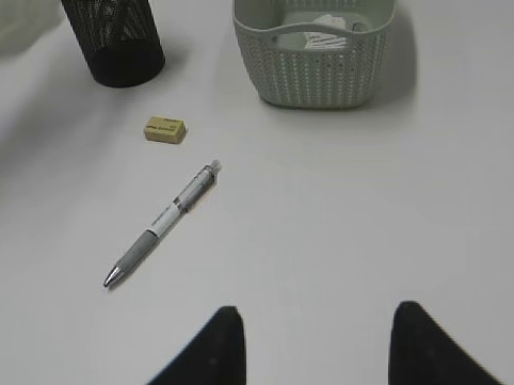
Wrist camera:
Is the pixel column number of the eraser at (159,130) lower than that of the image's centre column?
Yes.

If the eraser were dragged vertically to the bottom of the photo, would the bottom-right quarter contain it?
No.

